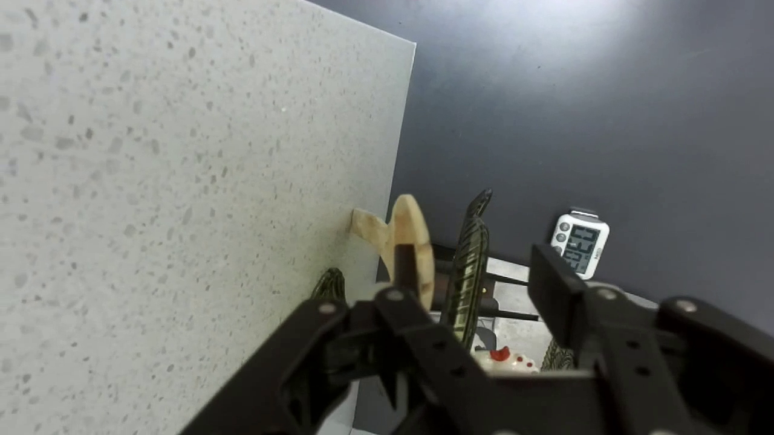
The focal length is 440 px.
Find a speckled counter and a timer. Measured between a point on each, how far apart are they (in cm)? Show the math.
Speckled counter: at (182, 151), depth: about 15.8 cm
Timer: at (579, 244), depth: about 55.9 cm
Gap across the image: about 31.7 cm
Depth gap = 55.9 - 15.8 = 40.1 cm
Straight-line distance = sqrt(gap across the image^2 + depth gap^2) = sqrt(31.7^2 + 40.1^2) = 51.1 cm
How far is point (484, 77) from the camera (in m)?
0.548
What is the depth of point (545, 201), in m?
0.575
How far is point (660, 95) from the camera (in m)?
0.513
